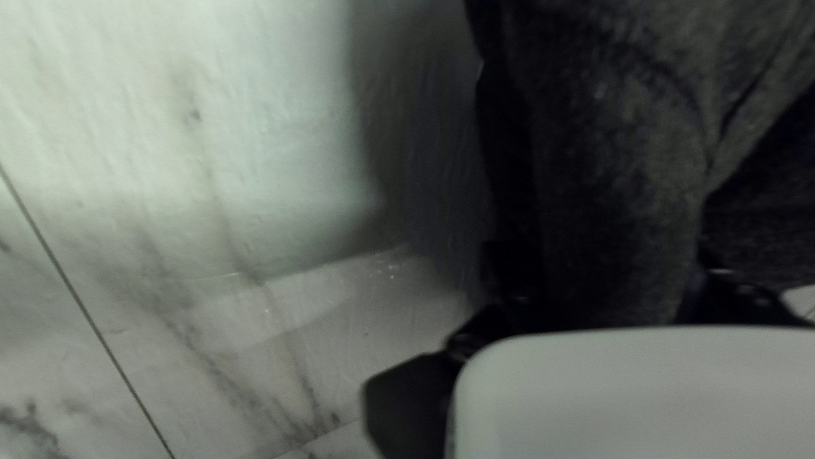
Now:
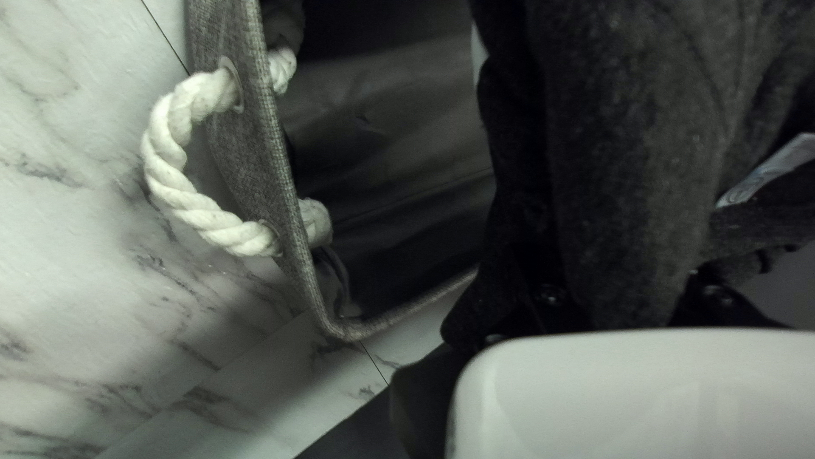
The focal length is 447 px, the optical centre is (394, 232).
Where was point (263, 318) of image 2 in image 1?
out of view
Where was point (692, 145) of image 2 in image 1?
moved
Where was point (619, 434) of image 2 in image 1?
on the gripper
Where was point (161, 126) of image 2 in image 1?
out of view
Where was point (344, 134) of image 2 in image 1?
out of view
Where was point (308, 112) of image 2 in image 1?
out of view
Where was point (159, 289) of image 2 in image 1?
out of view
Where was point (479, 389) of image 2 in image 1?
on the gripper
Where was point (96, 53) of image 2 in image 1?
out of view
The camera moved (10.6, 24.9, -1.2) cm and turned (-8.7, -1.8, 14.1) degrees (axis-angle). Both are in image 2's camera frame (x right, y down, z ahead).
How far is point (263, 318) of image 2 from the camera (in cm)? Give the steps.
In image 1: out of view, so can't triangulate
Depth by eye: about 35.7 cm
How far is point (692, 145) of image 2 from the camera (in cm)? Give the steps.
In image 1: it moved, so can't triangulate
Depth by eye: about 8.2 cm
